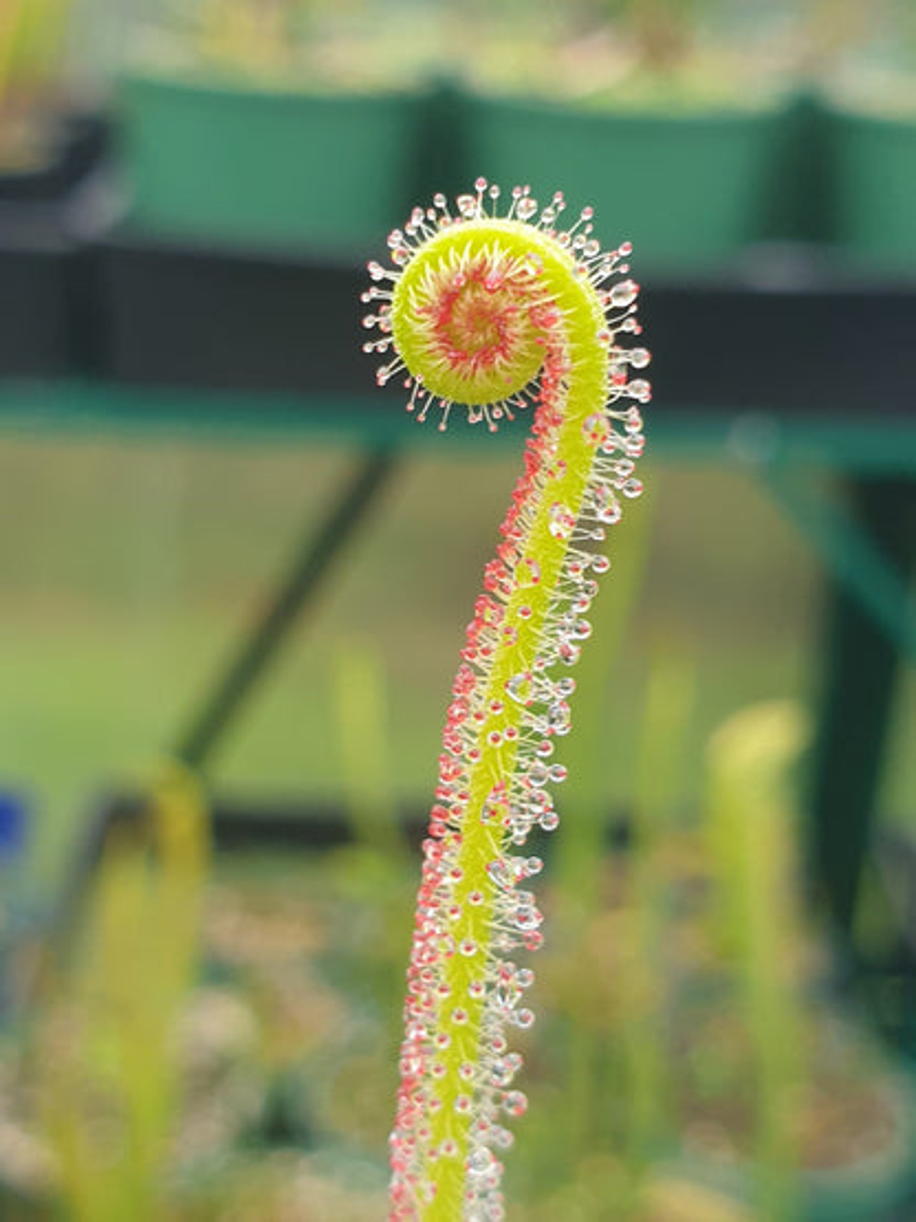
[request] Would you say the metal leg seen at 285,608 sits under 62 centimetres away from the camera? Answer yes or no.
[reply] No
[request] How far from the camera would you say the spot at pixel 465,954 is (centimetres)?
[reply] 53.0 centimetres
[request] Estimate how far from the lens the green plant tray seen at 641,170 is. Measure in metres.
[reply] 1.023 metres
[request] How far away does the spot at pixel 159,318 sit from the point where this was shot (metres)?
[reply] 1.004 metres
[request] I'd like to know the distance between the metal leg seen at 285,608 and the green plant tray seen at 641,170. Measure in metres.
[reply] 0.339 metres
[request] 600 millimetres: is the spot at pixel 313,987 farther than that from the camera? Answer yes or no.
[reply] Yes
